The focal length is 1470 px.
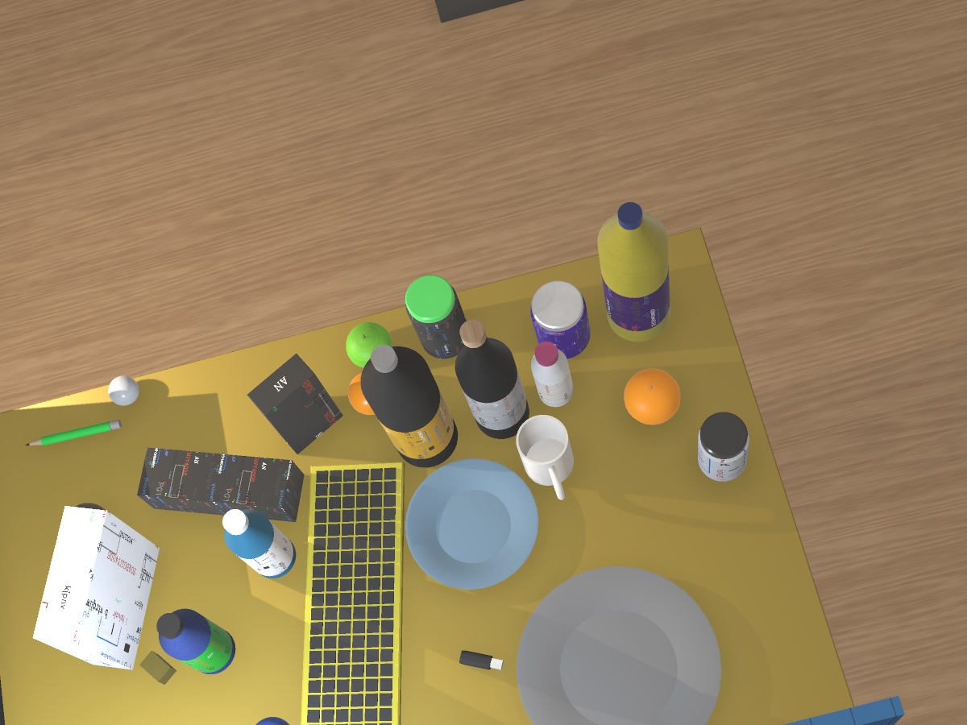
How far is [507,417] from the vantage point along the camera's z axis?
195.3 cm

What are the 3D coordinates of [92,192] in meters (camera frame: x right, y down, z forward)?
(-0.796, -0.345, 2.999)

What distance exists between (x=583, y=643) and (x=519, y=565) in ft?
0.43

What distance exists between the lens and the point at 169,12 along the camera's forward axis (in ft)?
10.29

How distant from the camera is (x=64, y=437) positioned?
6.897 ft

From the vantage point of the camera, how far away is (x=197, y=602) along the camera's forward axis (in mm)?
2001

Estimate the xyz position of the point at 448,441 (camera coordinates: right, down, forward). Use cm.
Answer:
(-4.7, 10.6, 198.7)

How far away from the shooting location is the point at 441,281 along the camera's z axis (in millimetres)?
1965

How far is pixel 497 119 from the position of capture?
9.633 ft

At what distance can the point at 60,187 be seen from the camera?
9.890ft

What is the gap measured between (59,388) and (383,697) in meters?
1.23

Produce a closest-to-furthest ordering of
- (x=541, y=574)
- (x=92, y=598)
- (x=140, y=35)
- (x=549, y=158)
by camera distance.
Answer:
(x=92, y=598) < (x=541, y=574) < (x=549, y=158) < (x=140, y=35)

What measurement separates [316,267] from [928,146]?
119.3cm

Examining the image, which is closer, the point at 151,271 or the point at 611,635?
the point at 611,635

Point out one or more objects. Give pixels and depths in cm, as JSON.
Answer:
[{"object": "box", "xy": [97, 589], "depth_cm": 184.3}, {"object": "bottle", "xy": [259, 542], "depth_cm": 186.9}]

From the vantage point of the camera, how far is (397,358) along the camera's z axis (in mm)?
1769

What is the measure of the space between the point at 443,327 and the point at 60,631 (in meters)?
0.62

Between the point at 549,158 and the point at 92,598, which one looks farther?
the point at 549,158
